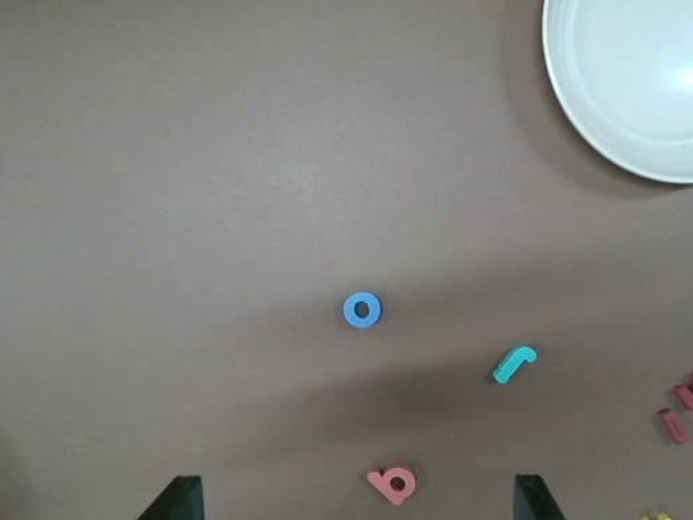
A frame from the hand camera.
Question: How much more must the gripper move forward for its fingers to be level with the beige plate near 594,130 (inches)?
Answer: around 7.7 inches

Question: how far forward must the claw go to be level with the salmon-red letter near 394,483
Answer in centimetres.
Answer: around 20.8 centimetres

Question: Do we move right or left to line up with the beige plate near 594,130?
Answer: right

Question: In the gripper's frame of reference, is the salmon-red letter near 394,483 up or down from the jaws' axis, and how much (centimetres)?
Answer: 9.8 centimetres down

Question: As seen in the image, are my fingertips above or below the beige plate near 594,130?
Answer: below

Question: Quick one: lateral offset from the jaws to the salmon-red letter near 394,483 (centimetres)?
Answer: 1.1 centimetres to the right

